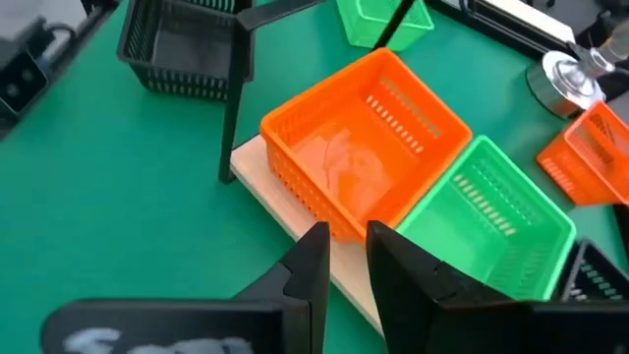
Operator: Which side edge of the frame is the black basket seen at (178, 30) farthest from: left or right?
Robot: right
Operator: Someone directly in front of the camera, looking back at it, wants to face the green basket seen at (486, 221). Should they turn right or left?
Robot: left
